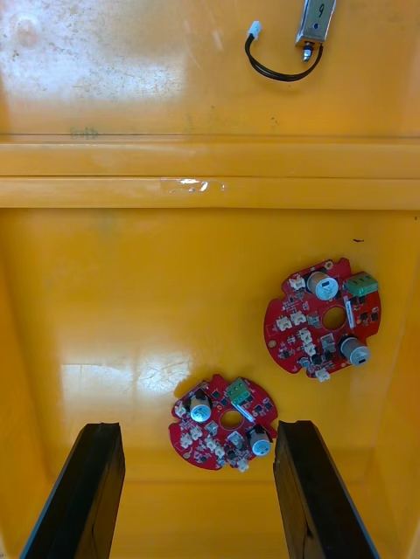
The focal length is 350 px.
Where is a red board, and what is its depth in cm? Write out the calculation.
Position in the image: (288, 350)
Edges: (276, 362), (348, 291)
Size in pixels = √((348 - 276)² + (362 - 291)²) = 101 px
Real size ≈ 7.4 cm
Distance from the camera = focal length · real size / size in pixels = 350 · 7.4 / 101 = 25.6 cm
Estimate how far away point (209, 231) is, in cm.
23.9
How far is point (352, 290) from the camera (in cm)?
23.9
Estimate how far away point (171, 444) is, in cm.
28.8
